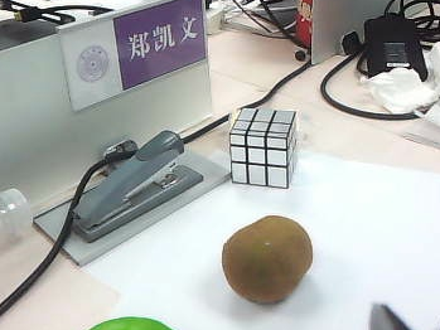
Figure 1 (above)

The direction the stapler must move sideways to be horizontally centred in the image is right.
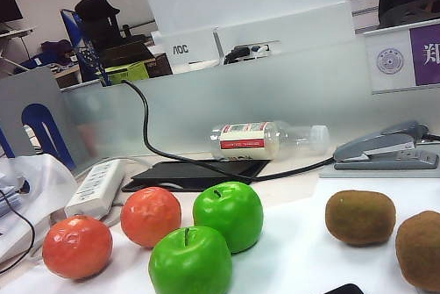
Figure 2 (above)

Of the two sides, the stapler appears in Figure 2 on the right.
